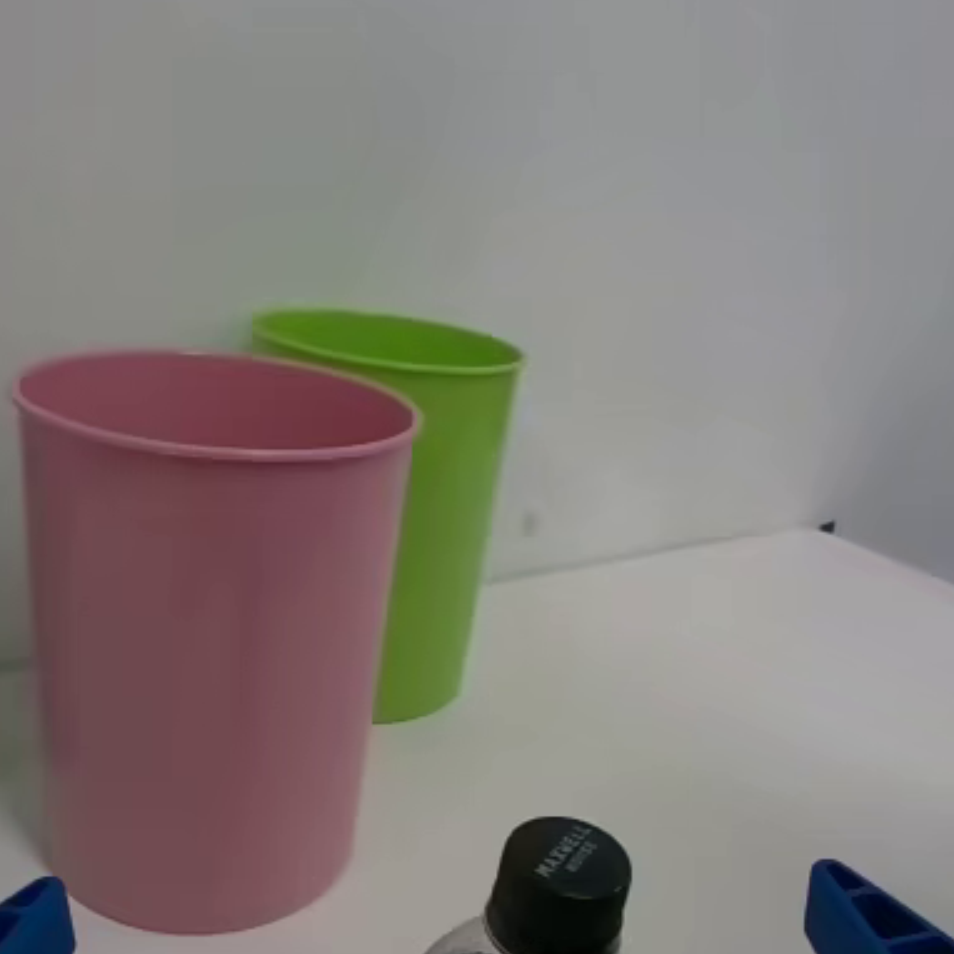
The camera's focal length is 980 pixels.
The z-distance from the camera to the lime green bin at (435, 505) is 555 mm.
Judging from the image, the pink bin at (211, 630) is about 270 mm long.
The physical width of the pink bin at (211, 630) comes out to 143 mm.
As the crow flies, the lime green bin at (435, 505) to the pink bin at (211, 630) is 216 mm.
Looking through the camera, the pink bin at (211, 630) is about 368 mm away.
